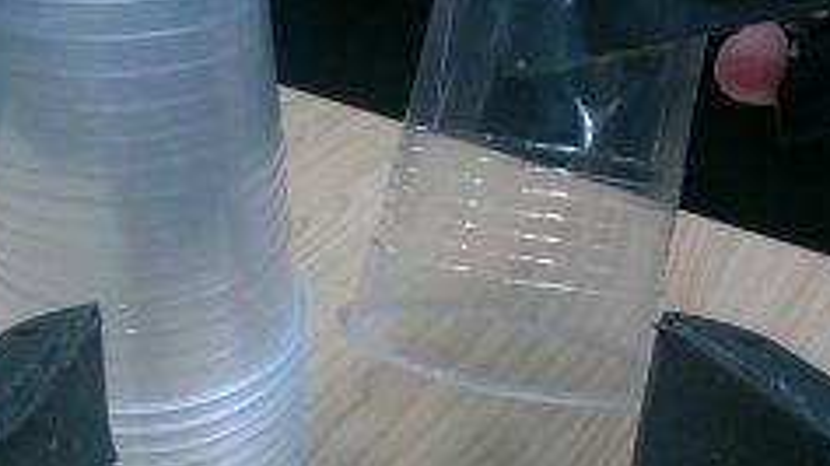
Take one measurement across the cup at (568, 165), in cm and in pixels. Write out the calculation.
True size ~ 5.1 cm
Edge pixels: (409, 119), (678, 198)
Size in the image = sqrt((678 - 409)**2 + (198 - 119)**2) = 280 px
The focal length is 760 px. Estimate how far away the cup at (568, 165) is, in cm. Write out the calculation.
Depth = focal length * true size / size in the image = 760 * 5.1 / 280 = 13.8 cm
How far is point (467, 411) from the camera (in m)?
0.274
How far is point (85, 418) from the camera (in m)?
0.093
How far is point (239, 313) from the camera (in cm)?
14.4
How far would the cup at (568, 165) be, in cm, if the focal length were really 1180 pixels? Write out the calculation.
Depth = focal length * true size / size in the image = 1180 * 5.1 / 280 = 21.5 cm
